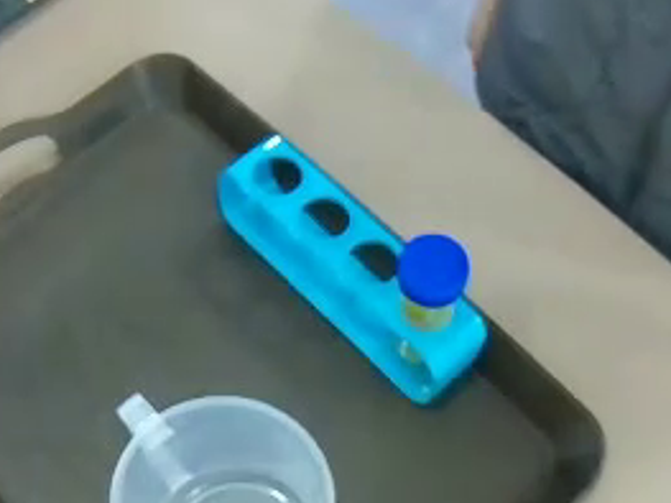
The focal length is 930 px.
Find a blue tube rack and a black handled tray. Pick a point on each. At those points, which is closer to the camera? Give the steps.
Blue tube rack: pixel (312, 231), depth ≈ 49.6 cm
Black handled tray: pixel (103, 287), depth ≈ 55.6 cm
Depths: 49.6 < 55.6
Closer to the camera: blue tube rack
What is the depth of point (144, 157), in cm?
59.1
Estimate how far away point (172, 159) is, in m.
0.588
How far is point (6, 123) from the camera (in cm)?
61.3
